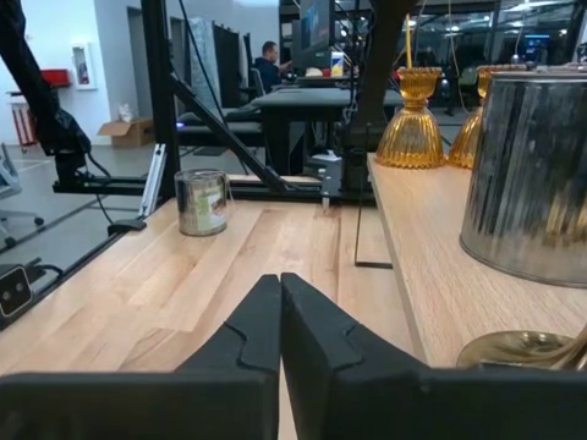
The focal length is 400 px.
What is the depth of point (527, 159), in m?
0.181
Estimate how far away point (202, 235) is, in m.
0.622
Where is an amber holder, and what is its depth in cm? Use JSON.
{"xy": [410, 146], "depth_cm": 39.6}
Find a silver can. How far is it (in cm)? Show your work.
Pixel: (552, 207)
Opposite edges: (540, 280), (574, 72)
Span in pixels = √((574 - 540)² + (280 - 72)²) = 211 px
True span ≈ 9.3 cm
Depth = focal length × true span / span in pixels = 400 × 9.3 / 211 = 17.6 cm
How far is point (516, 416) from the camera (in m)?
0.035
